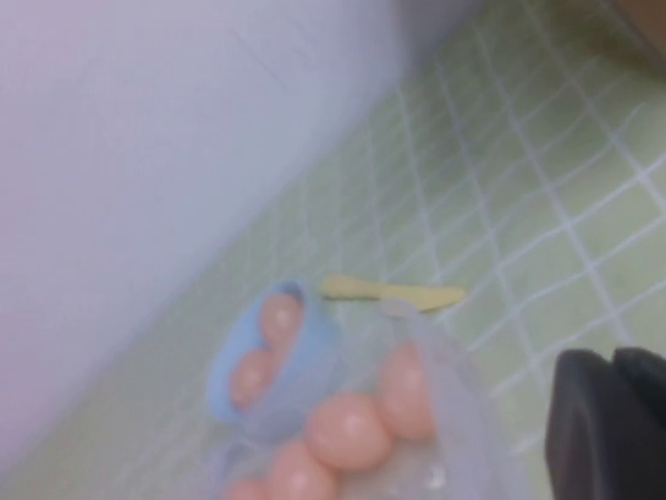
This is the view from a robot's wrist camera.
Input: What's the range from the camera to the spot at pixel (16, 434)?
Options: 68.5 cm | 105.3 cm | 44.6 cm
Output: 105.3 cm
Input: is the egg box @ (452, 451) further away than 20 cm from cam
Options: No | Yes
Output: Yes
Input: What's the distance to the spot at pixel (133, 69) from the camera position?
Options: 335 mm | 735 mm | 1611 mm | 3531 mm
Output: 735 mm
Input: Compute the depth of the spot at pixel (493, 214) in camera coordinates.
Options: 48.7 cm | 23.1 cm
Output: 48.7 cm
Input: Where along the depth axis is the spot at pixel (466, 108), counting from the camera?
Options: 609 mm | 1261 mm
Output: 609 mm
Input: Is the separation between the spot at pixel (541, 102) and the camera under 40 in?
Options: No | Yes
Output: Yes
